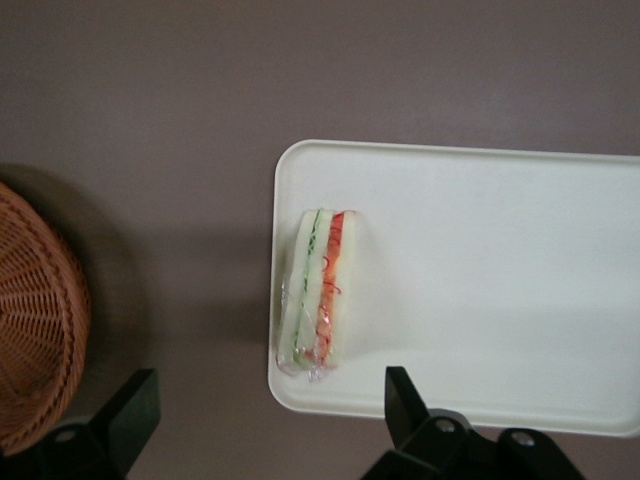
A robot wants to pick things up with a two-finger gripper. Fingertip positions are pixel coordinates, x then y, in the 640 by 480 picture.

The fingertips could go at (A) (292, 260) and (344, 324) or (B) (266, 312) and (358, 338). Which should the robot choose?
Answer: B

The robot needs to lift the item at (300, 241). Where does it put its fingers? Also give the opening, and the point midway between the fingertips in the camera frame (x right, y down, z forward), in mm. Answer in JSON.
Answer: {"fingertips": [[277, 285], [359, 299]], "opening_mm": 74, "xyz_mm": [-4, 42, 343]}

